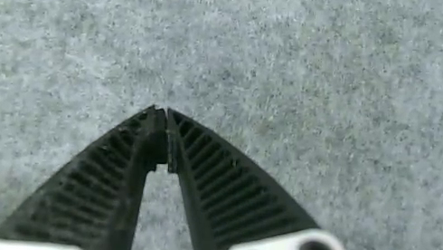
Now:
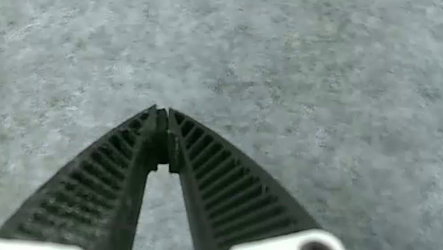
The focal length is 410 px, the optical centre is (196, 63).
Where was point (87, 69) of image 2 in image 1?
[263, 55]
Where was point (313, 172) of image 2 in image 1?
[435, 231]
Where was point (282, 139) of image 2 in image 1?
[418, 192]
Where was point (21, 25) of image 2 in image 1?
out of view
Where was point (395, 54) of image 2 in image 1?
out of view
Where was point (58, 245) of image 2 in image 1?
on the gripper
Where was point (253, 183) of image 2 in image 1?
on the gripper
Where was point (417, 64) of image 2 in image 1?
out of view
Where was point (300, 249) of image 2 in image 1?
on the gripper
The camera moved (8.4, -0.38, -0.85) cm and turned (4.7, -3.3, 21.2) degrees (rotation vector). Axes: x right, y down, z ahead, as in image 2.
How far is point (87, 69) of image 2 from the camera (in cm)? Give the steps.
Match in image 1: (263, 55)
Lens distortion: small
Corrected for the turn = (263, 55) rotated by (-4.7, 3.3, -21.2) degrees = (286, 60)
Disparity in x = 286 - 87 = 199 px
Pixels from centre = 286 - 196 = 90 px
Depth = (focal length * move right - pixels from centre * move ahead) / disparity = (410 * 8.4 - 90 * (-0.85)) / 199 = (3444 - (-76.5)) / 199 = 3520.5 / 199 = 17.7 cm
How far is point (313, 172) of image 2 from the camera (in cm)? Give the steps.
Match in image 1: (435, 231)
Lens distortion: small
Corrected for the turn = (435, 231) rotated by (-4.7, 3.3, -21.2) degrees = (530, 168)
Disparity in x = 530 - 313 = 217 px
Pixels from centre = 530 - 196 = 334 px
Depth = (focal length * move right - pixels from centre * move ahead) / disparity = (410 * 8.4 - 334 * (-0.85)) / 217 = (3444 - (-283.9)) / 217 = 3727.9 / 217 = 17.2 cm
